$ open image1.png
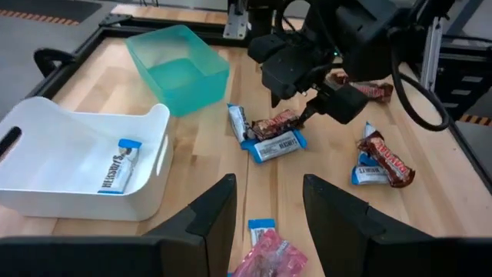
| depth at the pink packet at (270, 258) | 10.9 in |
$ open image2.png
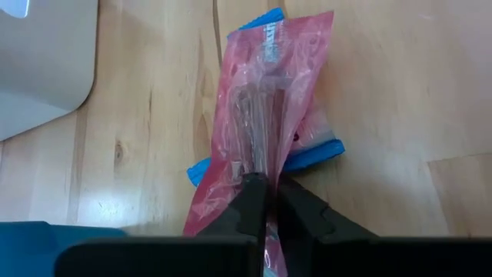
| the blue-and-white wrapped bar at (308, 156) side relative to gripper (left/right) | right |
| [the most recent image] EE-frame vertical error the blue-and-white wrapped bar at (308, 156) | up 0.5 in |
